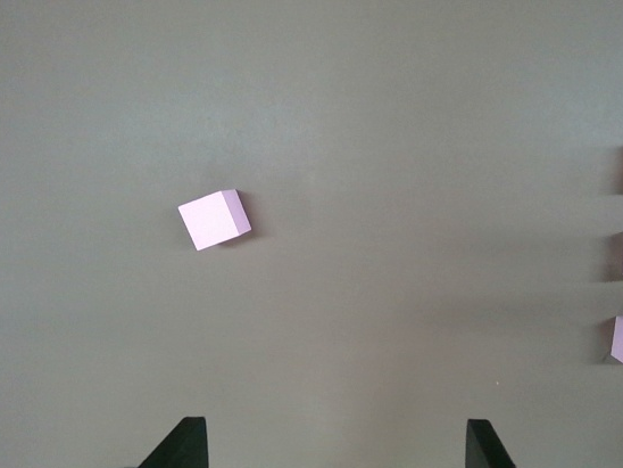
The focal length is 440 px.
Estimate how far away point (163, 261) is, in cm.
63.3
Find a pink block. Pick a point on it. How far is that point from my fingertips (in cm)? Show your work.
Where the fingertips would meet: pixel (336, 444), depth ≈ 16.4 cm
Pink block: pixel (215, 219), depth ≈ 55.5 cm
Ahead = object depth - fingertip depth = 55.5 - 16.4 = 39.1 cm
Right of the fingertips ≈ -17.7 cm
Down from the fingertips ≈ -13.6 cm
Distance = √(ahead² + right² + down²) = √(39.1² + (-17.7)² + (-13.6)²) = 45.0 cm
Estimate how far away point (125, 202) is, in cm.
61.6
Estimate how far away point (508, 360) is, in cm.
65.0
